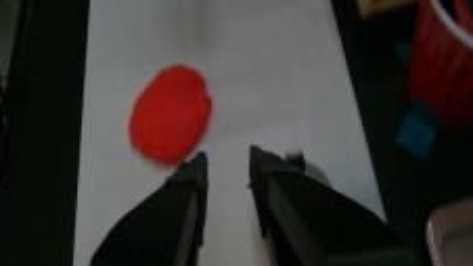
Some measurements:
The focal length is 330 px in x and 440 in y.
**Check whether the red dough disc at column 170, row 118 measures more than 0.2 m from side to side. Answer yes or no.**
no

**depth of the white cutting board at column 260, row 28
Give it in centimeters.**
33.6 cm from the camera.

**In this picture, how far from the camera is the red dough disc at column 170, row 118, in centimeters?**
The depth is 31.6 cm.

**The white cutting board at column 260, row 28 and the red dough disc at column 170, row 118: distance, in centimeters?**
Around 11.6 cm.

